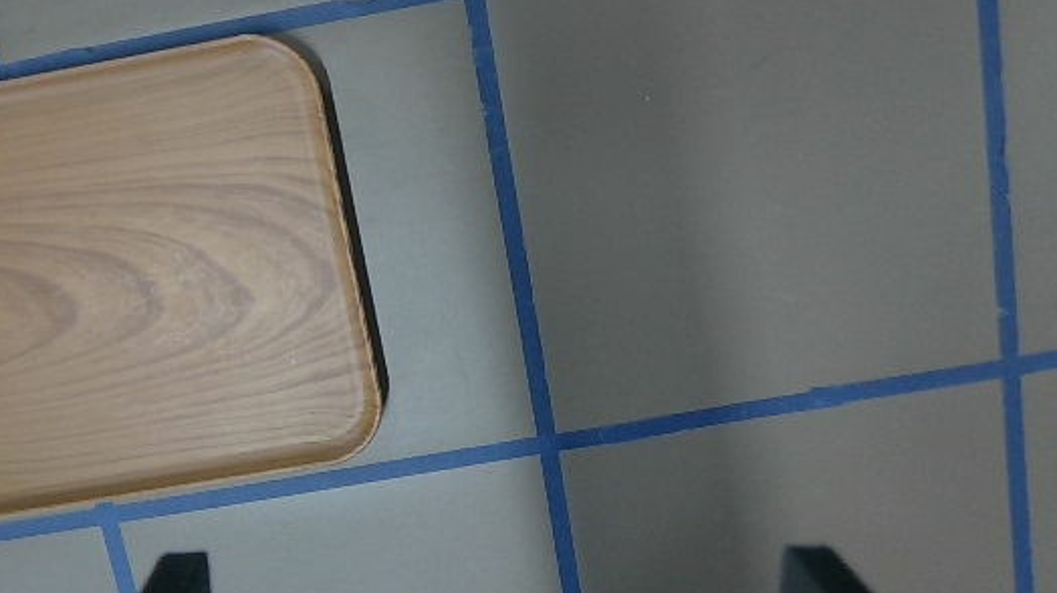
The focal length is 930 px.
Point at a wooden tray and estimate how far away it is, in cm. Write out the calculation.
Position in the image: (63, 285)
Endpoints: (22, 80), (99, 495)
Size in pixels = √((99 - 22)² + (495 - 80)²) = 422 px
Real size ≈ 22.3 cm
Depth = focal length · real size / size in pixels = 930 · 22.3 / 422 = 49.1 cm
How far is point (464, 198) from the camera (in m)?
0.47
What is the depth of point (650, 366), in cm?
48.7
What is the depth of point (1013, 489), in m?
0.50
